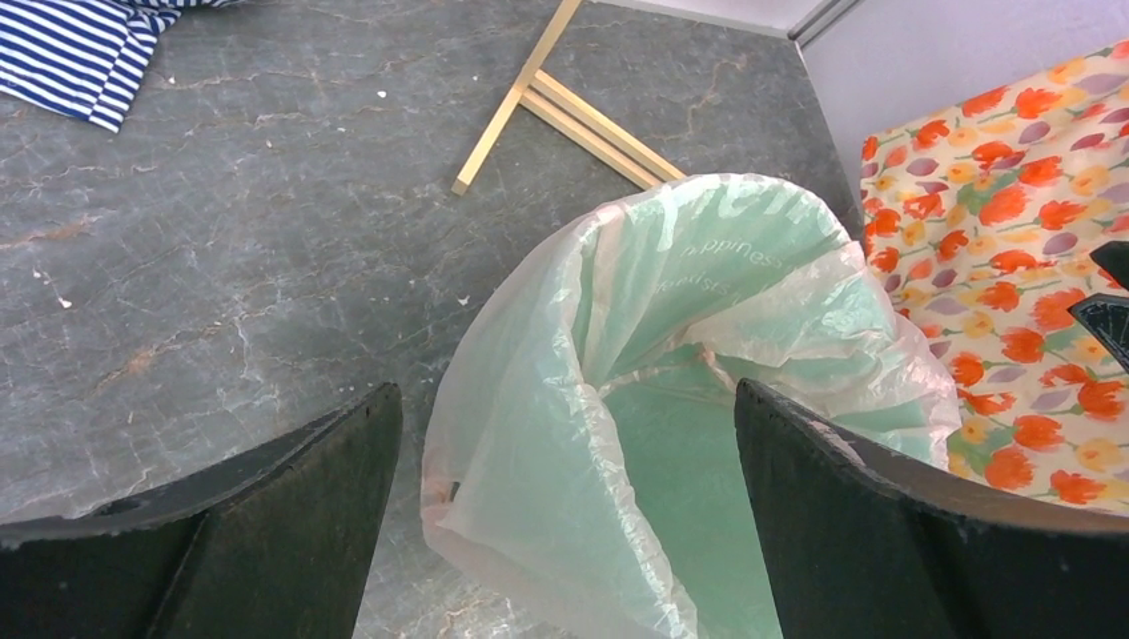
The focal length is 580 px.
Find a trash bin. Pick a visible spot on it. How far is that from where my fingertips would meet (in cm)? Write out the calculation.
Where the fingertips would meet: at (566, 393), depth ≈ 14.9 cm
Trash bin: at (703, 286), depth ≈ 37.1 cm
Ahead = object depth - fingertip depth = 37.1 - 14.9 = 22.2 cm
Right of the fingertips ≈ 8.6 cm
Down from the fingertips ≈ -4.1 cm
Straight-line distance = √(ahead² + right² + down²) = √(22.2² + 8.6² + (-4.1)²) = 24.2 cm
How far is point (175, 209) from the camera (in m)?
0.413
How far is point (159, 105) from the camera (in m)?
0.427
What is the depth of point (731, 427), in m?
0.404
